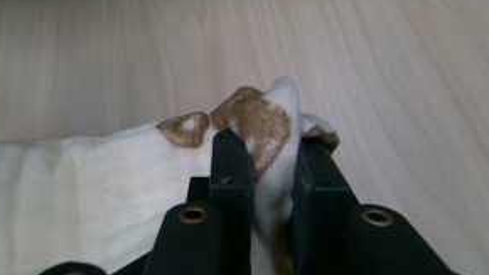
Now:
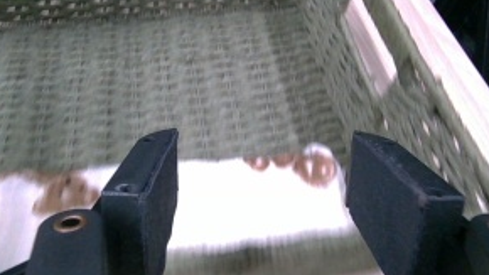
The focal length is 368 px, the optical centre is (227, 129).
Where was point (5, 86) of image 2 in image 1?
out of view
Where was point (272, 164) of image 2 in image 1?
out of view
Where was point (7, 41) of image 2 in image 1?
out of view
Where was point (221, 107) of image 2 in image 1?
out of view
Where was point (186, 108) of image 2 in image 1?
out of view
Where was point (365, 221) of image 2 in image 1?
on the gripper
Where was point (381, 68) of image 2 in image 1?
out of view
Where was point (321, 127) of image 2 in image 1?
out of view
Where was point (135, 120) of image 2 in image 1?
out of view
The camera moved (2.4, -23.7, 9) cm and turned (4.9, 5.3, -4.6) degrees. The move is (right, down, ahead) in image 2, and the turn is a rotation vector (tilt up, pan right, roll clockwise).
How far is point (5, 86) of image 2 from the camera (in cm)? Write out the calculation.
In image 1: out of view, so can't triangulate
Depth by eye ~ 30.4 cm
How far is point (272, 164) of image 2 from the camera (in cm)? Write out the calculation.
In image 1: out of view, so can't triangulate
Depth by eye ~ 26.0 cm
